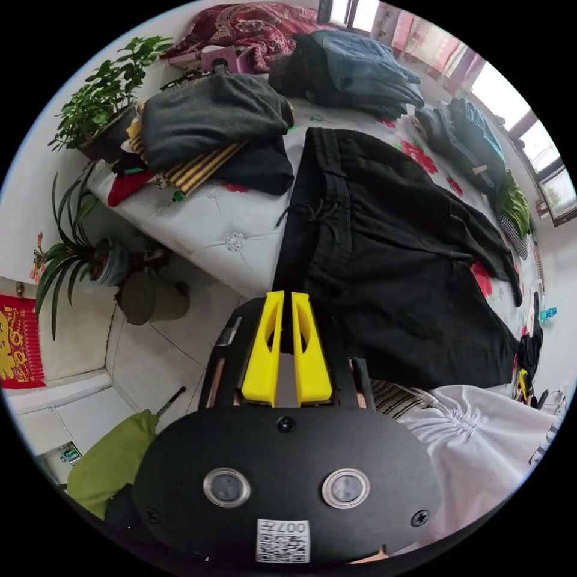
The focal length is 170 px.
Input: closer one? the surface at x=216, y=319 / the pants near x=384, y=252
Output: pants near x=384, y=252
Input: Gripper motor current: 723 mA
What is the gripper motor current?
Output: The gripper motor current is 723 mA.
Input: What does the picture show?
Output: A gripper with yellow fingers is in front of a bed with black pants laid out and piles of folded clothes, with potted plants to the left.
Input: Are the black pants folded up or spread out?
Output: The black pants are spread out flat.
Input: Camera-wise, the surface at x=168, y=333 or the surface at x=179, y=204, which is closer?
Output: surface at x=179, y=204
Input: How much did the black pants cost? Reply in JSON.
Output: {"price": null, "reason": "can't tell from the photo"}
